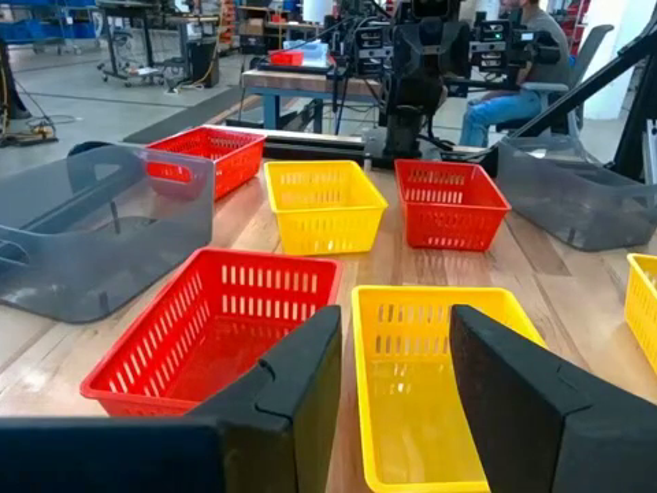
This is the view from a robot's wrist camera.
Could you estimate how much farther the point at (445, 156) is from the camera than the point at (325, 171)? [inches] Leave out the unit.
6.1

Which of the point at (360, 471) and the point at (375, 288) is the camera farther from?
point at (375, 288)

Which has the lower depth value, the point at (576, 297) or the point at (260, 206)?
point at (576, 297)

